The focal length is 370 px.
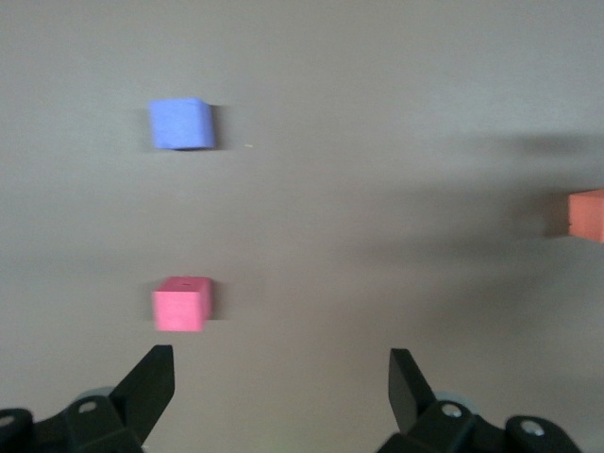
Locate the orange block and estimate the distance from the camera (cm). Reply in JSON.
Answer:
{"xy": [586, 214], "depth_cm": 52.1}

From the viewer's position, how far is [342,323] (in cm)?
57.5

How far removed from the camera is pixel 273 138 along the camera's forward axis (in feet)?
1.692

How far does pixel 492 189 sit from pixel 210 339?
0.486 meters

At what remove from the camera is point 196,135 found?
458mm

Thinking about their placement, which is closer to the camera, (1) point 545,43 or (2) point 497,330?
(1) point 545,43

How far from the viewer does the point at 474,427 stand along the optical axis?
0.100 m

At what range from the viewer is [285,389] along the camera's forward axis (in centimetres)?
59.6

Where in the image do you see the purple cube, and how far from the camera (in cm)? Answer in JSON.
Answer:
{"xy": [182, 125], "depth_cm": 45.5}

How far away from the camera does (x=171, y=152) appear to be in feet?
1.695

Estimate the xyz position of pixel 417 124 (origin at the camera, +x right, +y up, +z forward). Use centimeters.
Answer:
(15.9, 15.1, 51.6)

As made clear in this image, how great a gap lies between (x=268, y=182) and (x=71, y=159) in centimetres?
28.1

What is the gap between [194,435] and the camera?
0.610 metres

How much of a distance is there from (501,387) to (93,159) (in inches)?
28.75

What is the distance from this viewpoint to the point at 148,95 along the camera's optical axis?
50.0 centimetres

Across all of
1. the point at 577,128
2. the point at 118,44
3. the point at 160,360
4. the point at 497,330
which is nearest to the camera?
the point at 160,360

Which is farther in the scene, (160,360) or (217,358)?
(217,358)

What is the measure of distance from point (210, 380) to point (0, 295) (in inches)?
13.59

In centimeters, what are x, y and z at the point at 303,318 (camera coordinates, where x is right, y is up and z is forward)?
(-0.2, -13.7, 57.2)

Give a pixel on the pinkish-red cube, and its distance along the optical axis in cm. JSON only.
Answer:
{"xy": [182, 304], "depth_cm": 50.2}
